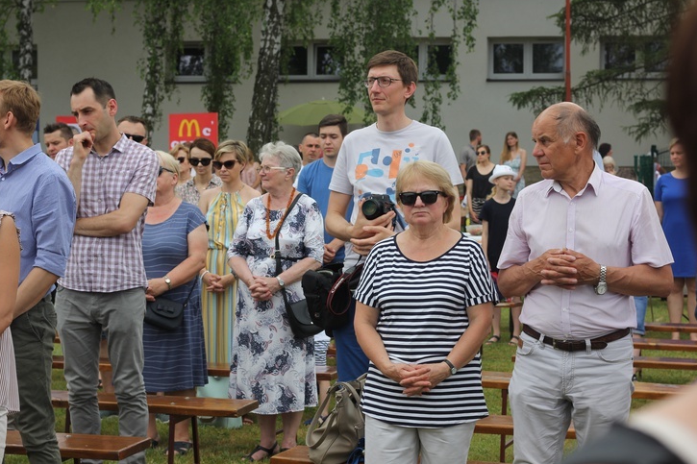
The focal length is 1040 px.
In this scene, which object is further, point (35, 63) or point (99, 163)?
point (35, 63)

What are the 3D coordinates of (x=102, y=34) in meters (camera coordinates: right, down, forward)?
(-7.04, -5.67, 29.76)

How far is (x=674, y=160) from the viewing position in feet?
31.4

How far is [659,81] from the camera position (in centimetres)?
141

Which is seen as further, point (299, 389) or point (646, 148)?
point (646, 148)

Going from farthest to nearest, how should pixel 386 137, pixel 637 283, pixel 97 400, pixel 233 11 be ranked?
1. pixel 233 11
2. pixel 97 400
3. pixel 386 137
4. pixel 637 283

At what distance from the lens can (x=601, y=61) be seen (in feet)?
94.6

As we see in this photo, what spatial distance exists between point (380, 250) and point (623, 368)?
123cm

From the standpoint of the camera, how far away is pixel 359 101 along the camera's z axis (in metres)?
26.7

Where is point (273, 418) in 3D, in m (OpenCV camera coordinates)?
(-0.53, 1.33, 7.42)

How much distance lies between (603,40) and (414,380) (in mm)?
21957

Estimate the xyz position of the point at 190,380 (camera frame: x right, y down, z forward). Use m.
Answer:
(-1.16, 1.10, 7.68)

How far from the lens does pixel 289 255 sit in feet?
24.1

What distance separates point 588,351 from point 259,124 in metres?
17.4

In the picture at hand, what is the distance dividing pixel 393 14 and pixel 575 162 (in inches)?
747

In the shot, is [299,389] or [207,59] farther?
[207,59]

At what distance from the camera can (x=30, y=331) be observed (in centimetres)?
501

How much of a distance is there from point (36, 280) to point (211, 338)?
12.4 feet

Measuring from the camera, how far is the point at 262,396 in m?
7.38

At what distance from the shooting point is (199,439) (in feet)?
26.3

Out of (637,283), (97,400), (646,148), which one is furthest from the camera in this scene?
(646,148)

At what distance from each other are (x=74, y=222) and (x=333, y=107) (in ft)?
69.4

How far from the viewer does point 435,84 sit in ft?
82.1
